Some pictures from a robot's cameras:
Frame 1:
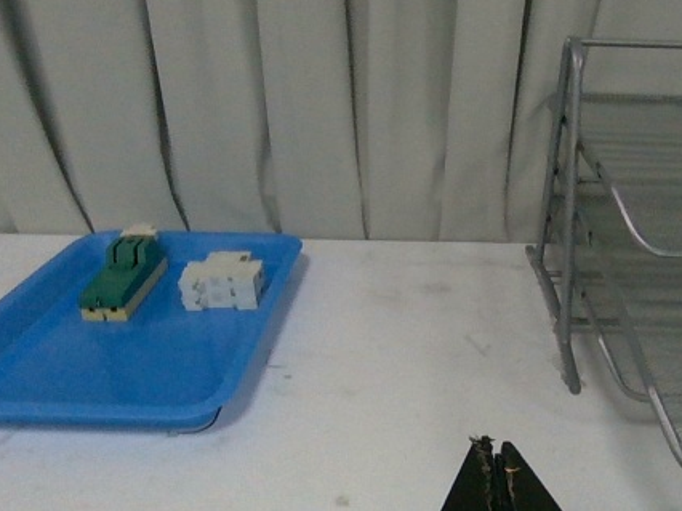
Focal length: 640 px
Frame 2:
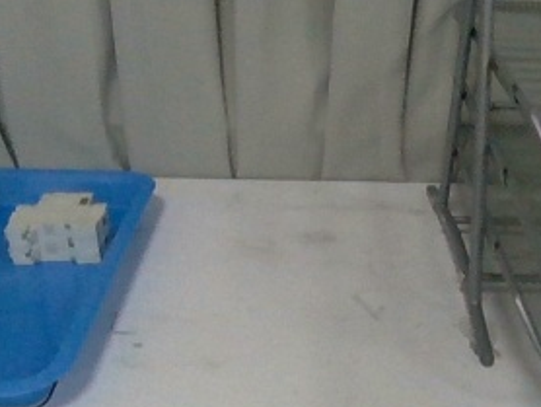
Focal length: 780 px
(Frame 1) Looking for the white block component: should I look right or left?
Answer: left
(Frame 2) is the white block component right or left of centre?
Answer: left
